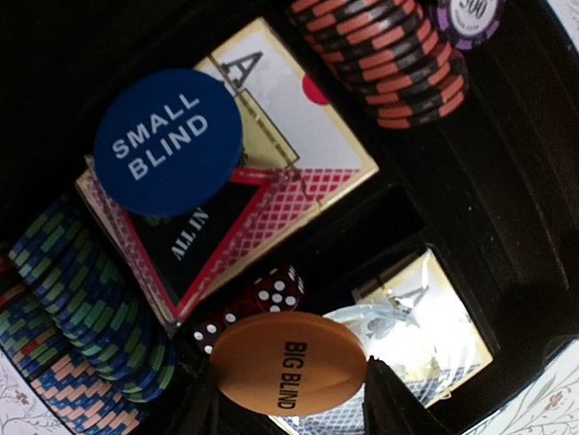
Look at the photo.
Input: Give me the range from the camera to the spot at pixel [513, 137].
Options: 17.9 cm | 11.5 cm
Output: 11.5 cm
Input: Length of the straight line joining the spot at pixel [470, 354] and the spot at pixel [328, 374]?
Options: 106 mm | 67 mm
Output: 67 mm
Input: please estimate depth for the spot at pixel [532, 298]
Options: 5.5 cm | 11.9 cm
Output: 11.9 cm
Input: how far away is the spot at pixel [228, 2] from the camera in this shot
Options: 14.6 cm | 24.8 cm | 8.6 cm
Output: 8.6 cm
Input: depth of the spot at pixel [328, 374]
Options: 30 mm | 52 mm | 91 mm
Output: 91 mm
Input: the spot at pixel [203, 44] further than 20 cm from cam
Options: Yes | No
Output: No
